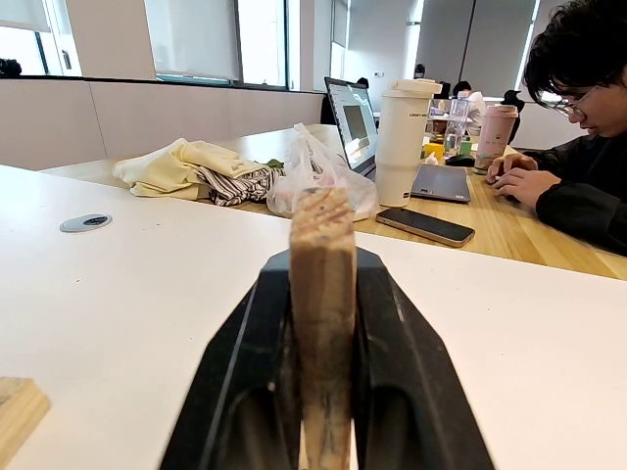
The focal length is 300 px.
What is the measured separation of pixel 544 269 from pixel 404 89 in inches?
13.06

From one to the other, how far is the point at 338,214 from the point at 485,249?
44.2 centimetres

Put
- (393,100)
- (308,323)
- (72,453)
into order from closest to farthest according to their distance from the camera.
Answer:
(308,323)
(72,453)
(393,100)

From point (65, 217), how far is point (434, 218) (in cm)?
57.1

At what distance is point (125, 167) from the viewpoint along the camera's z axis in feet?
1.742

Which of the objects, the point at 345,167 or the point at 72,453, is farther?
the point at 345,167

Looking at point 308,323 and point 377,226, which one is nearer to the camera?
point 308,323

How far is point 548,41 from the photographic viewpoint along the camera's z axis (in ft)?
1.728

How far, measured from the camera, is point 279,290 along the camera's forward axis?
6.9 centimetres

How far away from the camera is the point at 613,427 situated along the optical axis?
0.183 meters

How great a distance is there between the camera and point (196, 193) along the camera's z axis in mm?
543

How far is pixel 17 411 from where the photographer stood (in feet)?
0.500

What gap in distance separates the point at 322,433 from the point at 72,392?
0.637ft

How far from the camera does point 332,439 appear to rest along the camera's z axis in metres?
0.075

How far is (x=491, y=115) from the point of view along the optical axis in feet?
2.734

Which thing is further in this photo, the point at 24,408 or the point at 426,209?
the point at 426,209

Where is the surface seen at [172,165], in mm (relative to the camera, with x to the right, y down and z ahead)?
(-251, -140, 516)

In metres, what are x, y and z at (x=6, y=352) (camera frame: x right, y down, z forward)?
(-0.220, 0.075, 0.206)

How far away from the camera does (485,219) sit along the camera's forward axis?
0.547 meters

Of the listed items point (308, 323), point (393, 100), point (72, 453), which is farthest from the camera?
point (393, 100)

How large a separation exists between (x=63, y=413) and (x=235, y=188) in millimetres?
434

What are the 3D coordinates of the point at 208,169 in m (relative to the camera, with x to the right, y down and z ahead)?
(-0.201, -0.141, 0.545)

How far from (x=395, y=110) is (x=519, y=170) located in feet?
1.077
